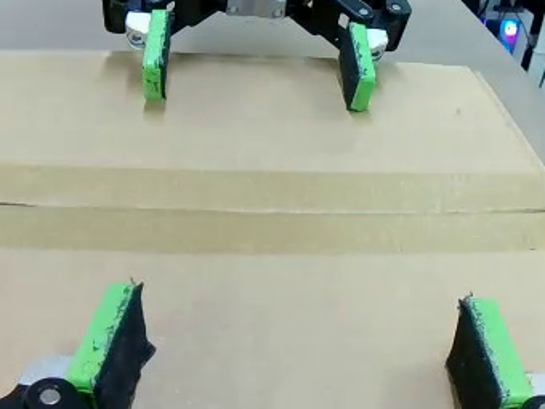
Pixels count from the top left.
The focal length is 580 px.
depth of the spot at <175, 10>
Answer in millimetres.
I'd estimate 266 millimetres.

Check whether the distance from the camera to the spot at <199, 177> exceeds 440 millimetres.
no

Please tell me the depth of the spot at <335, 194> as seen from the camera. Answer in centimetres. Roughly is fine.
I'd estimate 20 centimetres.

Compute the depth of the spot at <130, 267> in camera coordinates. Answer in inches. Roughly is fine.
About 7 inches from the camera.

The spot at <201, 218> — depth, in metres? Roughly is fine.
0.19 metres, roughly.

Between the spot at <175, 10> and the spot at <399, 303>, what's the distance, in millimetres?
Roughly 179 millimetres in a straight line.

